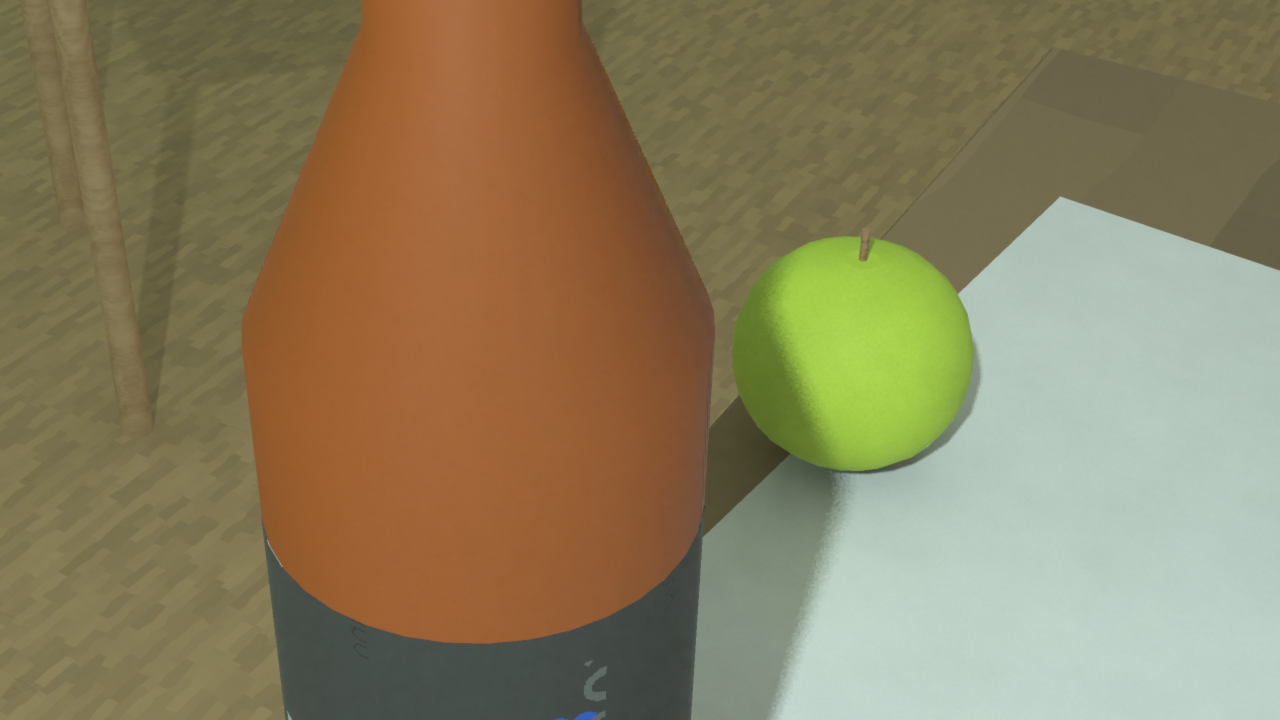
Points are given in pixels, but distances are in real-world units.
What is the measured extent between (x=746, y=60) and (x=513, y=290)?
208.1 centimetres

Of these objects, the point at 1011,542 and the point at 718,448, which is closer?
the point at 1011,542

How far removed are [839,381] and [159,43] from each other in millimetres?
1934

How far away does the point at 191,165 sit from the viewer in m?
2.043

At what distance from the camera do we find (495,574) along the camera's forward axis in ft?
0.906

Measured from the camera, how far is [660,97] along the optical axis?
2.211 meters

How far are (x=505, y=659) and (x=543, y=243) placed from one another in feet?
0.229

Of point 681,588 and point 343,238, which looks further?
point 681,588

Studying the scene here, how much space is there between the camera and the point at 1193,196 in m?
0.711

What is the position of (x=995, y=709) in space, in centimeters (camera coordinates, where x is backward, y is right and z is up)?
(-48.1, 9.4, -9.2)

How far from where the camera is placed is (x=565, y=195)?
260mm

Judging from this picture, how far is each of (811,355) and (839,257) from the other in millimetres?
34

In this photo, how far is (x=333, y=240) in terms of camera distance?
26.4 cm

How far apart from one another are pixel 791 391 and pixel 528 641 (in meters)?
0.252

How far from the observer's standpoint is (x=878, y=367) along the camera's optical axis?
519 millimetres

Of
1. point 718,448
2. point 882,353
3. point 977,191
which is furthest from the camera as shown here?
point 977,191

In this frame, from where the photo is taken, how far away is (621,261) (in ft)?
0.877

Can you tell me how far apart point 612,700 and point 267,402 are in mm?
76

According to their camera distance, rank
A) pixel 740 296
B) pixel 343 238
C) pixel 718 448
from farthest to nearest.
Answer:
1. pixel 740 296
2. pixel 718 448
3. pixel 343 238

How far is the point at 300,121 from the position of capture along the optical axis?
2135 mm

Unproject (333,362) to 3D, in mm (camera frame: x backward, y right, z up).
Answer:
(-265, -45, 0)

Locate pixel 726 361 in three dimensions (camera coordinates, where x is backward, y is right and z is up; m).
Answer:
(-1.763, 0.084, -0.001)

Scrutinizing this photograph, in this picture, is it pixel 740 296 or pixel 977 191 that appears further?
pixel 740 296
